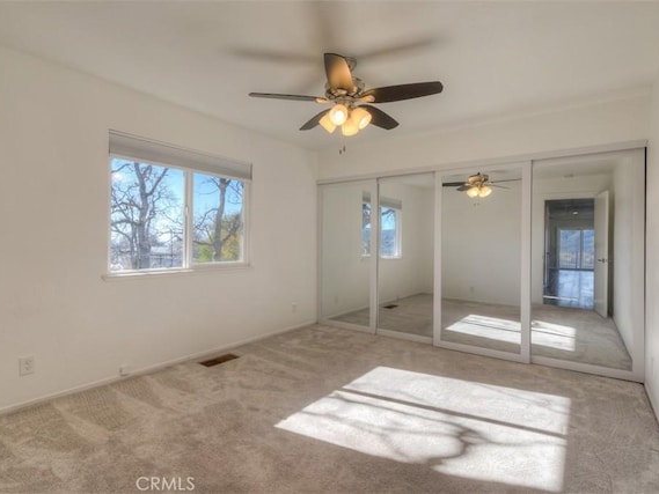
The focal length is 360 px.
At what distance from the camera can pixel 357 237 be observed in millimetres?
4849

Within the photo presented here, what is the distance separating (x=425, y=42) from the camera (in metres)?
2.33

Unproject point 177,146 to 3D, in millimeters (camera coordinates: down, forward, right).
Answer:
(-954, 3341, -1440)

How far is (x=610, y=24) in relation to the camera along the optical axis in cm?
216

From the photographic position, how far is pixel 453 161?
4004mm

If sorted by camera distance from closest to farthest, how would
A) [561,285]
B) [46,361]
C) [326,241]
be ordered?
[46,361]
[561,285]
[326,241]

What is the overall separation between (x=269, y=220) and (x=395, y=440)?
2888 millimetres

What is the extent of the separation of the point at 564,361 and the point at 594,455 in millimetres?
1612

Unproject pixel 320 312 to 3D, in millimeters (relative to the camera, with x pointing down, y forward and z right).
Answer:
(945, 5108, -138)

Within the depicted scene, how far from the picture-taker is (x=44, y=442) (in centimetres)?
204

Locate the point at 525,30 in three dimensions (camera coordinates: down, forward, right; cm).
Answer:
(-132, 221, 119)

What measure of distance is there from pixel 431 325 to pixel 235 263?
2.44 m

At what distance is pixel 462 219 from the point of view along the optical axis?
13.6 ft

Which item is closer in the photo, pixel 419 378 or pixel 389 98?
pixel 389 98

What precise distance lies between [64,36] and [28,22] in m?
0.18

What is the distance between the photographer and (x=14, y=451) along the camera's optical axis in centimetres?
195

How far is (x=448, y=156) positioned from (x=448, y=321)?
73.5 inches

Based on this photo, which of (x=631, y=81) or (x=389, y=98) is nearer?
(x=389, y=98)

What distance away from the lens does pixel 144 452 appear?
1.96 metres

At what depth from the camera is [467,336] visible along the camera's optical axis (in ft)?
13.2

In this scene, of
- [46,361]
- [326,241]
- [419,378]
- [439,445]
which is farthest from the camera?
[326,241]

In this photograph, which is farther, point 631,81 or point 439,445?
point 631,81

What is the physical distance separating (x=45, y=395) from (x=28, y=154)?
173 centimetres
